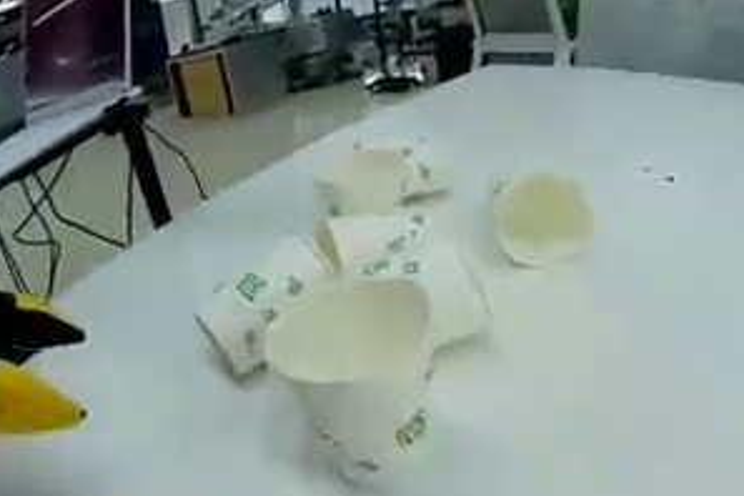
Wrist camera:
Input: To grasp the white paper cup at column 542, row 214, what opening width is needed? Answer in cm. Use a full sentence.
Output: The width across the white paper cup at column 542, row 214 works out to 7.6 centimeters.
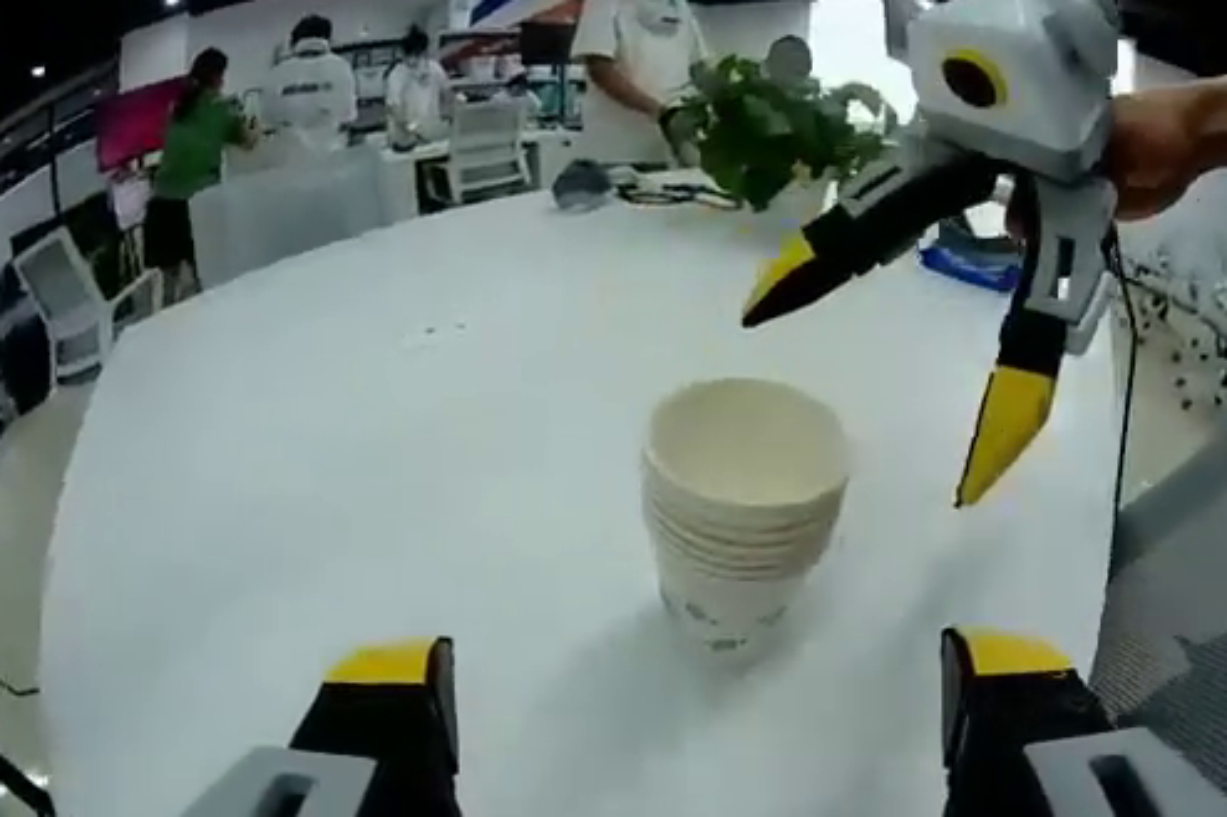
Input: To grasp the cup at column 743, row 460, what opening width is needed? Answer in cm. Use a full sentence.
Output: The width across the cup at column 743, row 460 works out to 6.8 centimeters.
